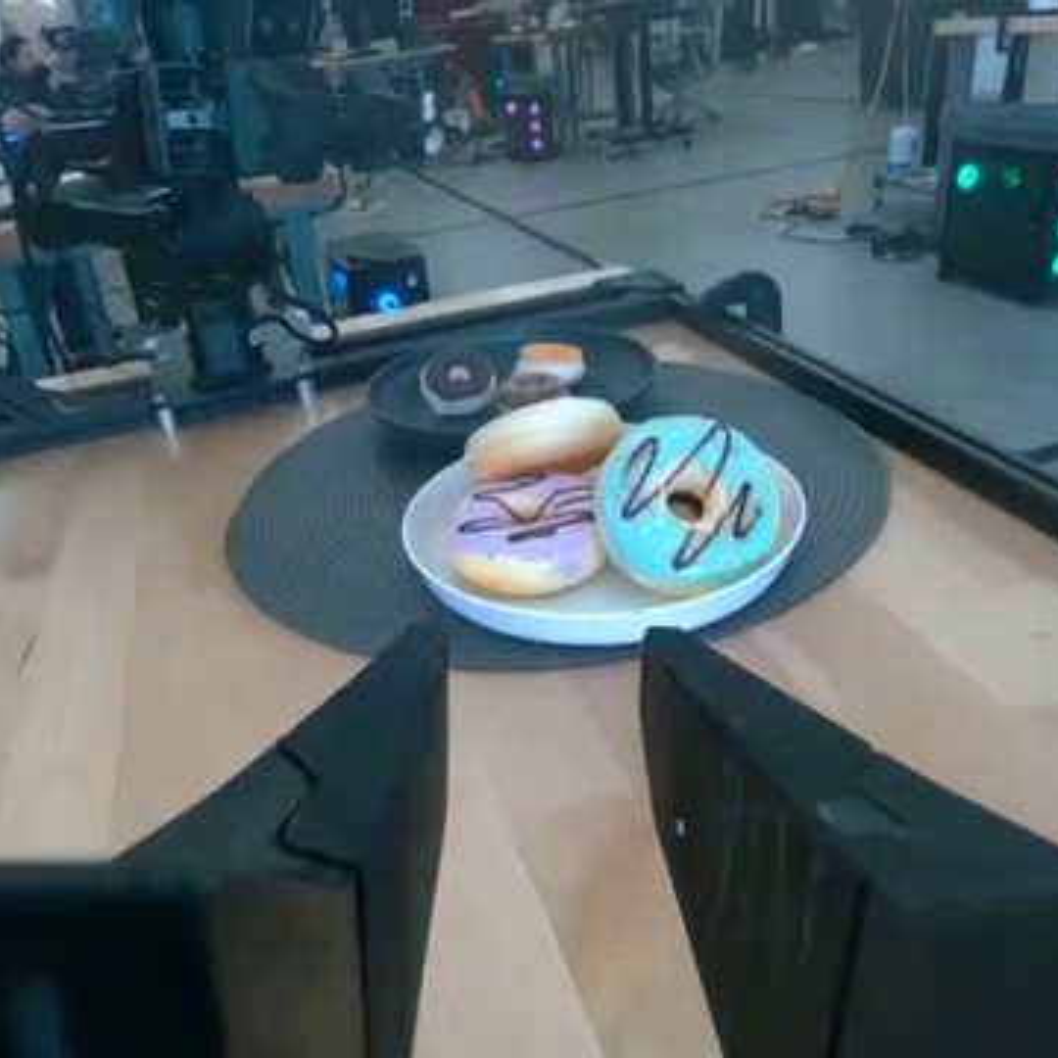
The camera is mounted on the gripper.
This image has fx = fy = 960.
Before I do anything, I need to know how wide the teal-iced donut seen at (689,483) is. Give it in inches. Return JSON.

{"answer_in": 3.0}

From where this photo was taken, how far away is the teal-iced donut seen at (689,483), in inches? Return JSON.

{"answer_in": 16.5}

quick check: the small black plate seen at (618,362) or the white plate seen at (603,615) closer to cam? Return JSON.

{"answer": "white plate"}

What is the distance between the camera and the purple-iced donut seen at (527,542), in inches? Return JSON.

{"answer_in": 17.0}

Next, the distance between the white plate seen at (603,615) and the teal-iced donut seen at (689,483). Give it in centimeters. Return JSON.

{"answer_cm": 7.5}

